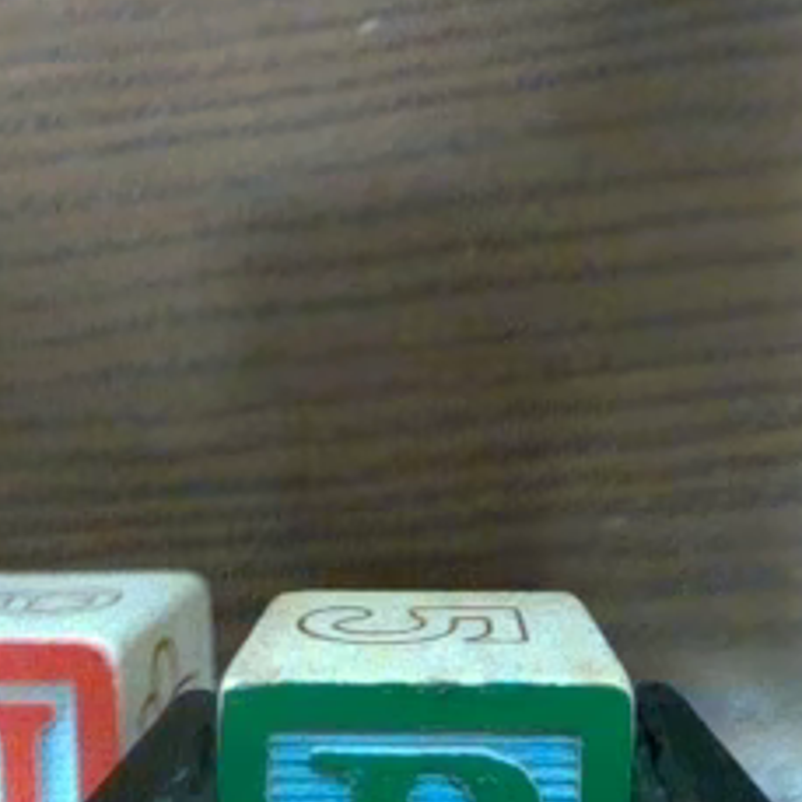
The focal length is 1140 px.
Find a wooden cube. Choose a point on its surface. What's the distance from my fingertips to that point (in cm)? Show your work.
Where the fingertips would meet: at (390, 762), depth: about 9.5 cm
Wooden cube: at (429, 709), depth: about 7.8 cm
Ahead = object depth - fingertip depth = 7.8 - 9.5 = -1.7 cm
Right of the fingertips: about 0.3 cm
Down from the fingertips: about -1.0 cm
Straight-line distance = sqrt(ahead^2 + right^2 + down^2) = sqrt((-1.7)^2 + 0.3^2 + (-1.0)^2) = 2.0 cm
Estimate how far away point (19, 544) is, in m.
0.123
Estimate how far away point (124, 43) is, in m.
0.123
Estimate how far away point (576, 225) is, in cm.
11.9
